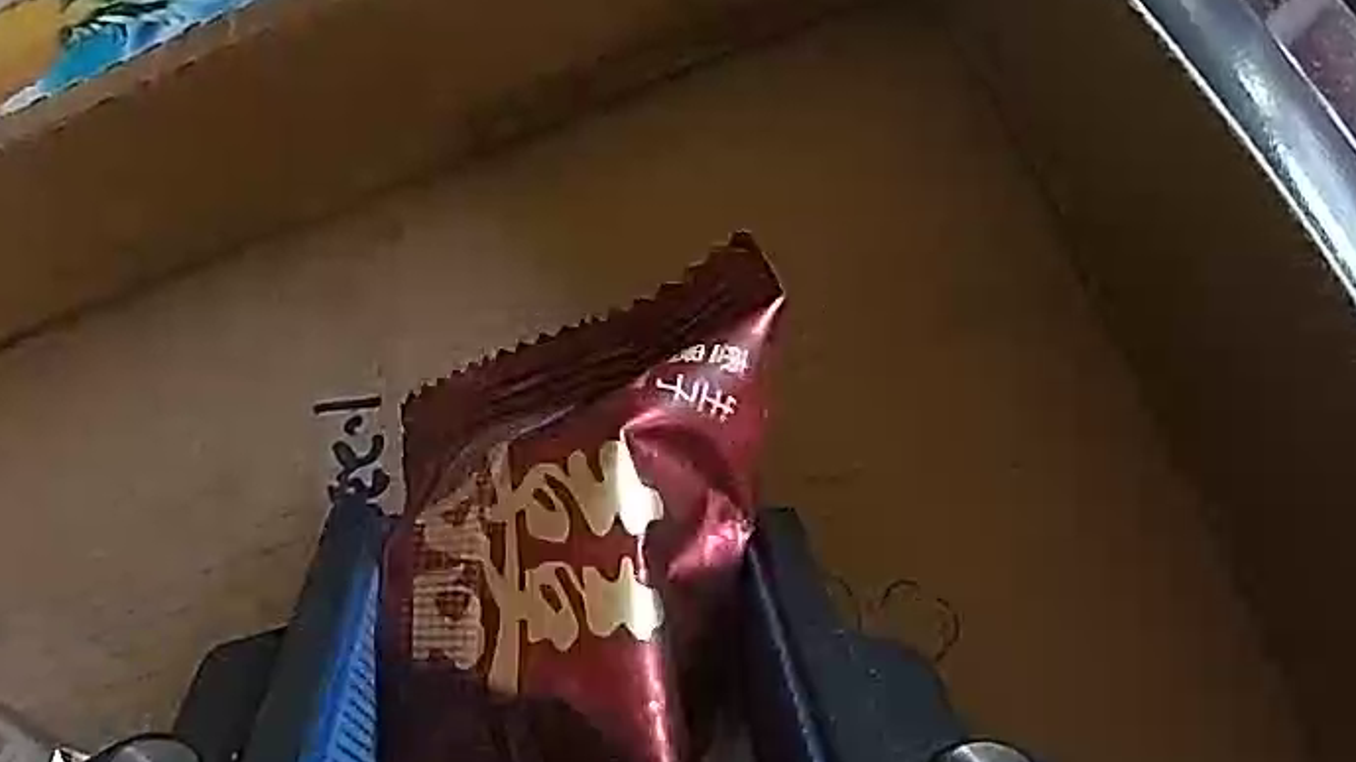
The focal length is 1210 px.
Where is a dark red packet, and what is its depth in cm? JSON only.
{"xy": [565, 550], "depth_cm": 10.3}
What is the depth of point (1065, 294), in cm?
13.9
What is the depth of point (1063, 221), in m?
0.14
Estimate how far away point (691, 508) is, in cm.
10.8
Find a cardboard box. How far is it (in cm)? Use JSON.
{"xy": [6, 434], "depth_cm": 17.6}
